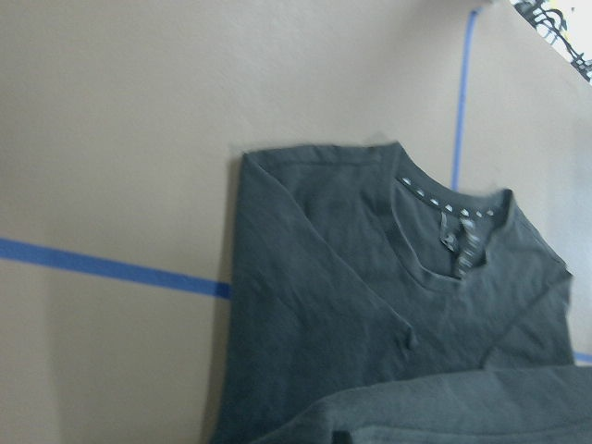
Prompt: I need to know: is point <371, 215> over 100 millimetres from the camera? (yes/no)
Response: yes

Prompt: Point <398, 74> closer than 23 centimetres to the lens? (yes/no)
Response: no

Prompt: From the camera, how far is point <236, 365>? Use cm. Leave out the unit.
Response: 27.9

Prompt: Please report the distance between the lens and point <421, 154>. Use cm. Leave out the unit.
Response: 40.6

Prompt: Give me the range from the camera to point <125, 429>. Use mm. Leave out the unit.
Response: 242

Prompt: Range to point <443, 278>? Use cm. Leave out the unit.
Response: 40.1

